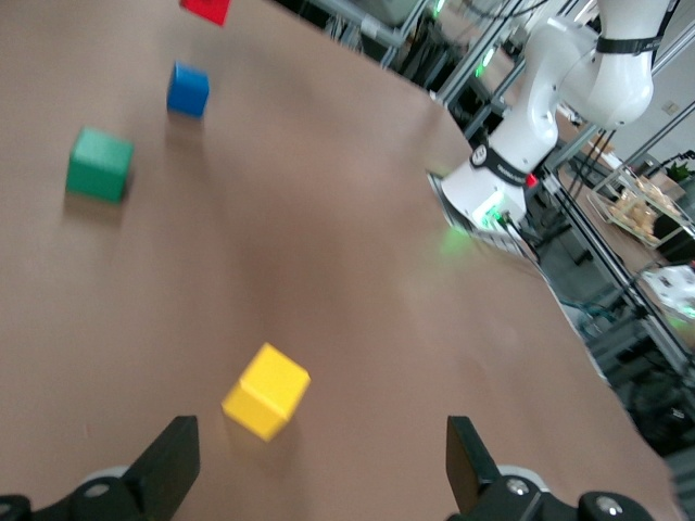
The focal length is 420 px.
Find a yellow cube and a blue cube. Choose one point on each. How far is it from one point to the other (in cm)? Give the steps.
Yellow cube: pixel (267, 391), depth ≈ 35.6 cm
Blue cube: pixel (187, 89), depth ≈ 59.9 cm
Offset in the image plane ≈ 39.4 cm
Depth offset = 59.9 - 35.6 = 24.3 cm
Distance = √(offset in the image plane² + depth offset²) = √(39.4² + 24.3²) = 46.3 cm
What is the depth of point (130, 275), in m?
0.416
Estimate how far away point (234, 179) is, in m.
0.606
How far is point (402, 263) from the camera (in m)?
0.689
